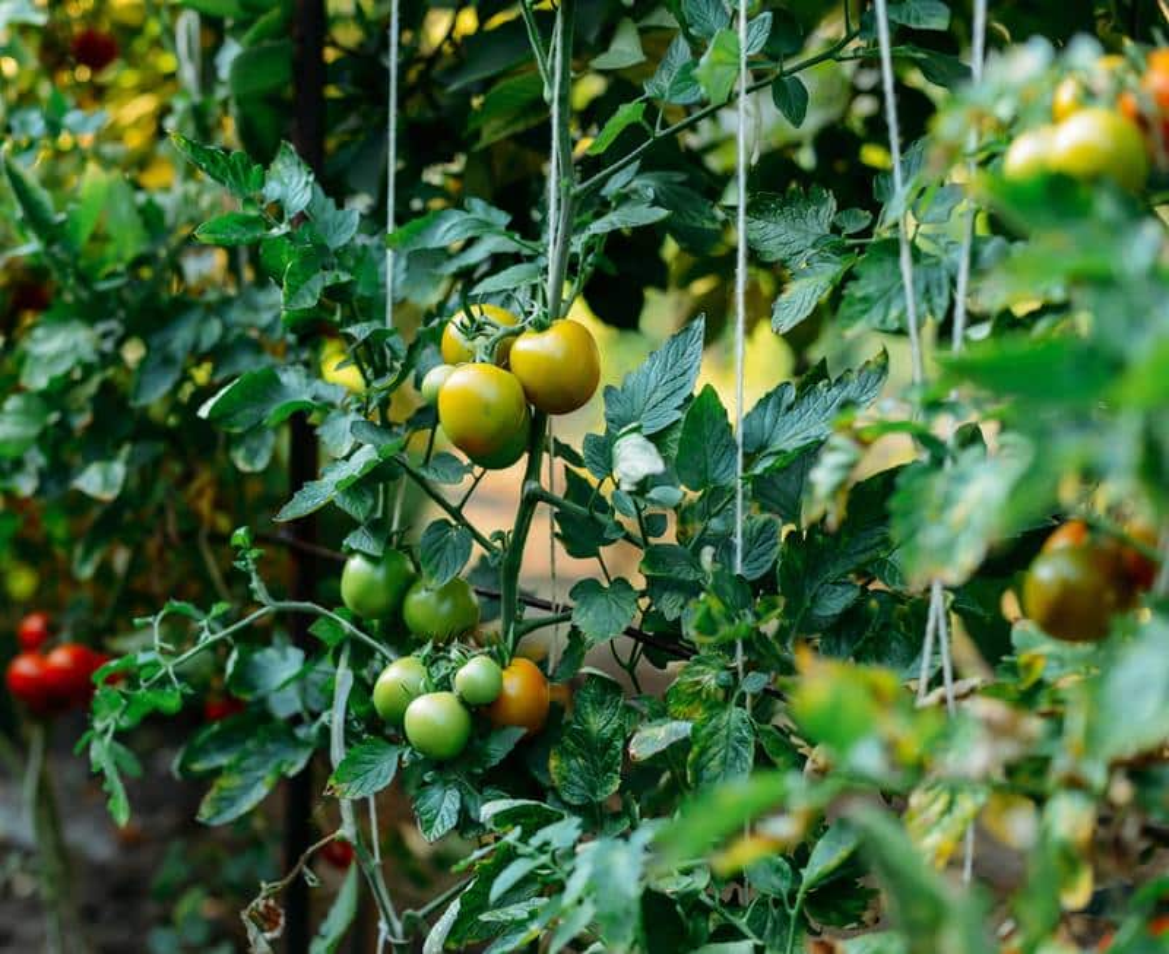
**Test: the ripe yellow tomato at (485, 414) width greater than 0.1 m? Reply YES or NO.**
NO

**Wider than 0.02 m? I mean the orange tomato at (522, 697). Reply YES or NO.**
YES

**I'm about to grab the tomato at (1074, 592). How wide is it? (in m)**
About 0.05 m across.

